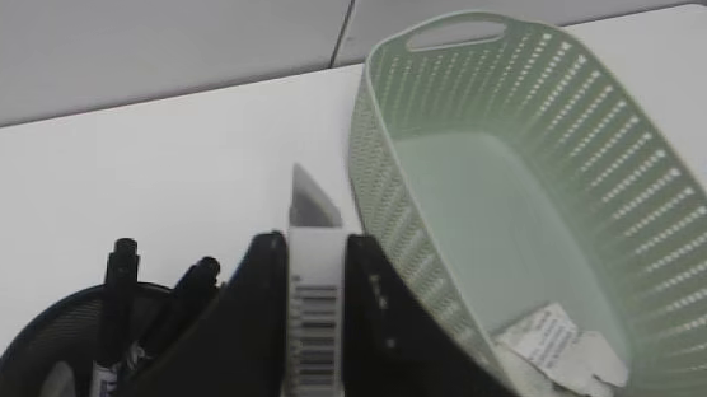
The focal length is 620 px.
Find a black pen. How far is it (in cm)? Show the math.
Position in the image: (196, 289)
Endpoints: (122, 378), (218, 263)
Apparent size = √((218 − 122)² + (378 − 263)²) = 150 px
Physical size ≈ 5.4 cm
Distance from the camera = focal length × physical size ÷ apparent size = 620 × 5.4 ÷ 150 = 22.3 cm
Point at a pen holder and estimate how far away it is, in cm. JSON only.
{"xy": [61, 334], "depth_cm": 21.4}
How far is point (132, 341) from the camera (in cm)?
22.0
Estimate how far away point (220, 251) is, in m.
0.338
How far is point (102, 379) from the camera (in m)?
0.216
